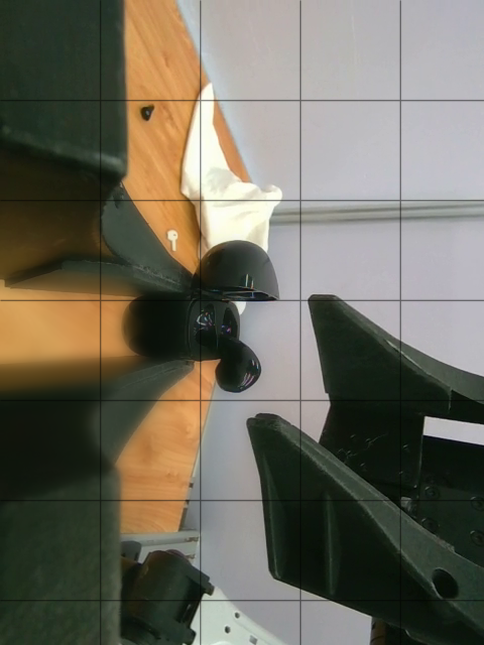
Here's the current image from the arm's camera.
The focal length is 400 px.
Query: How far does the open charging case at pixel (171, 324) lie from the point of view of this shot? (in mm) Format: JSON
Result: {"result_mm": 112}
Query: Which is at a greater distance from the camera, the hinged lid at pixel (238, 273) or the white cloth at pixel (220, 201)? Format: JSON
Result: {"result": "white cloth"}
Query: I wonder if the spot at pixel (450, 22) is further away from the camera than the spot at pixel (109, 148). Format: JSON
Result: {"result": true}
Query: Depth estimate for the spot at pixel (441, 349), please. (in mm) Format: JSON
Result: {"result_mm": 737}
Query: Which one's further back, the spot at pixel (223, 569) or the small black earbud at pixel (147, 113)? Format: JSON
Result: {"result": "spot at pixel (223, 569)"}
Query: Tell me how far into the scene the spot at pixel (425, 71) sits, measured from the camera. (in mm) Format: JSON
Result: {"result_mm": 597}
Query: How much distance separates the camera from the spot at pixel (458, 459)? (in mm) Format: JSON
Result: {"result_mm": 193}
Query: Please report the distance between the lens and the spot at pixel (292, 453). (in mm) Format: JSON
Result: {"result_mm": 125}
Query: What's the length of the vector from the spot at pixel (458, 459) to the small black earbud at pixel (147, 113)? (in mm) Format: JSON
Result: {"result_mm": 521}
